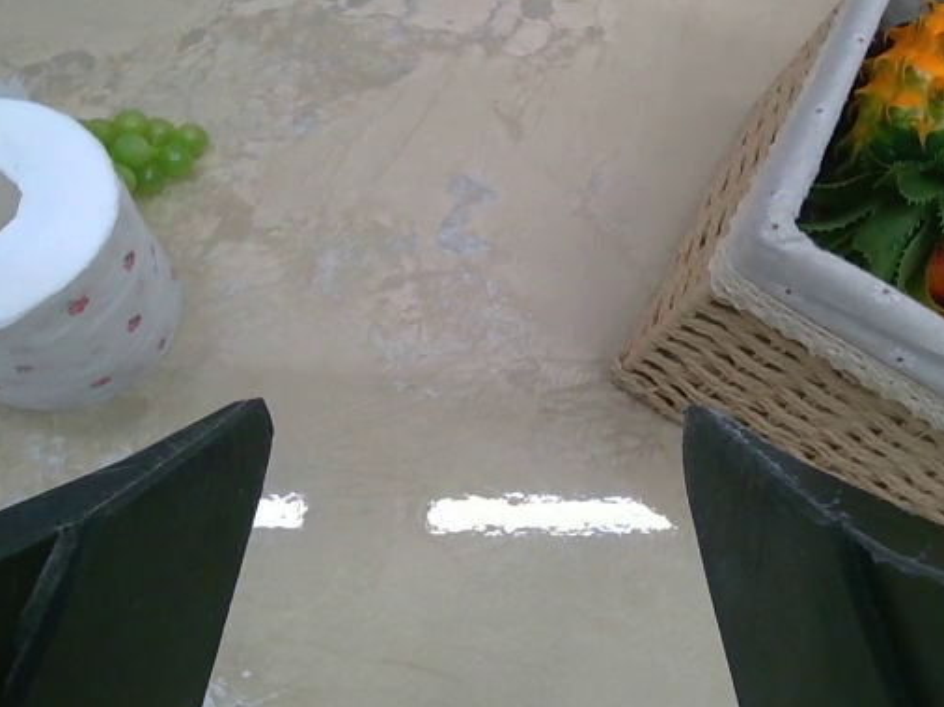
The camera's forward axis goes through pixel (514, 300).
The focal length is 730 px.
Starting at the gripper's fingertips, how far do you go along each camera axis (x right, y down, z forward) to get to the cream-wrapped paper towel roll? Answer in mm as x, y, z.

[-171, -26, 127]

